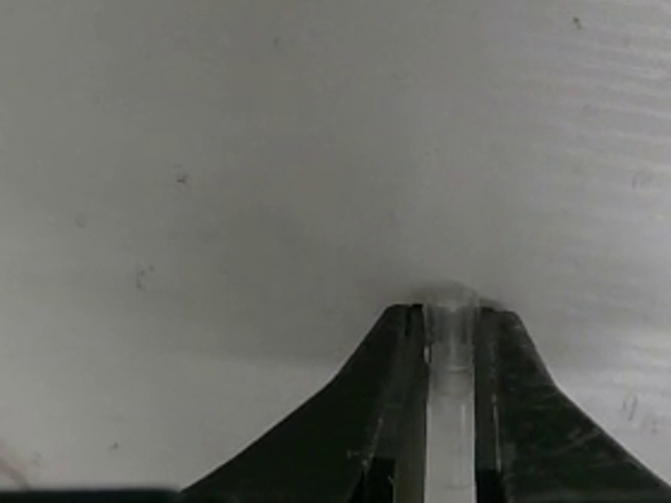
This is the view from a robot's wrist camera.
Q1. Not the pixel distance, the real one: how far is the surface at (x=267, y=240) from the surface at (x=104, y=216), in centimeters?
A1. about 2.5 cm

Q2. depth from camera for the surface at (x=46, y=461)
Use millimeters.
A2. about 173 mm

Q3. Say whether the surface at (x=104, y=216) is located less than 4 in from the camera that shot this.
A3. no

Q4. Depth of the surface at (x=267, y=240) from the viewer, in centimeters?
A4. about 14.8 cm

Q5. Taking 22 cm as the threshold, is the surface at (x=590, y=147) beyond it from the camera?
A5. no

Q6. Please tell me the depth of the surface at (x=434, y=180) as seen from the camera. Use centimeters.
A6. about 13.9 cm

